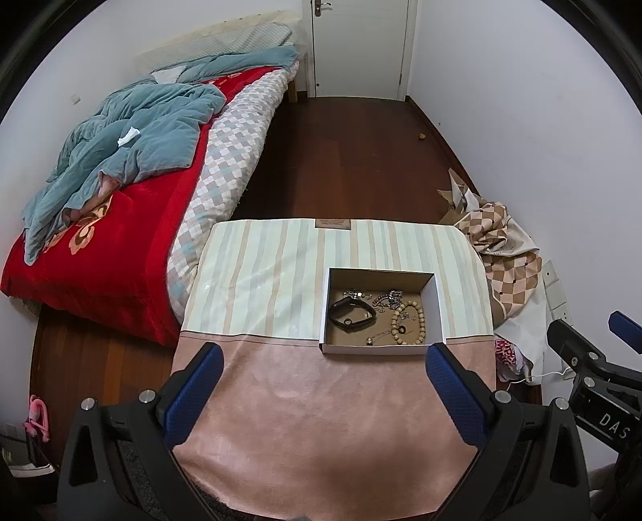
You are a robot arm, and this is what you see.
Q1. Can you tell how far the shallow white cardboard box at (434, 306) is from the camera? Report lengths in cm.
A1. Approx. 35.7cm.

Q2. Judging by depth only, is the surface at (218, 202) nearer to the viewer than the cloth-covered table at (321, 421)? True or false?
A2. False.

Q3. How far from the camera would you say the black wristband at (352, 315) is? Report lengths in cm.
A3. Approx. 41.1cm.

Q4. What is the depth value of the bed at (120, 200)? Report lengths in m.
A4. Approx. 0.512m.

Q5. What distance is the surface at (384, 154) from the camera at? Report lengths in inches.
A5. Approx. 54.4in.

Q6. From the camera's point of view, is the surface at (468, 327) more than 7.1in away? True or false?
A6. True.

